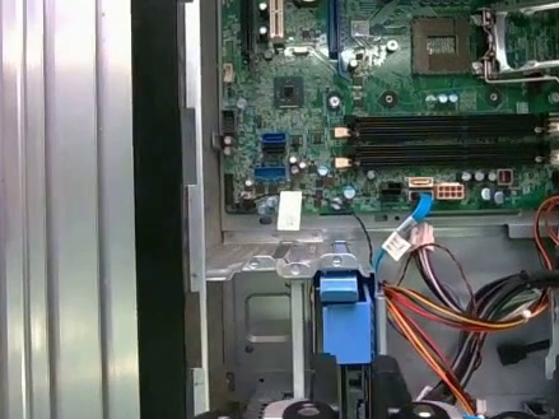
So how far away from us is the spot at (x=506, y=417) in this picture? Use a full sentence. The distance between the lens and the spot at (x=506, y=417) is 10.8 centimetres.
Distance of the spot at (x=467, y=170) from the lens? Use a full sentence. The camera is separated from the spot at (x=467, y=170) by 34.7 centimetres.
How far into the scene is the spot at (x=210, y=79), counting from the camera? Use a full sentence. From the viewpoint of this photo, the spot at (x=210, y=79) is 33.9 centimetres away.
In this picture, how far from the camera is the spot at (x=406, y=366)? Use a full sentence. The z-distance from the camera to the spot at (x=406, y=366) is 37.1 centimetres.
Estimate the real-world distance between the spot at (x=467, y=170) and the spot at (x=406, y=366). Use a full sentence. Measured point to point, the spot at (x=467, y=170) and the spot at (x=406, y=366) are 15.1 centimetres apart.
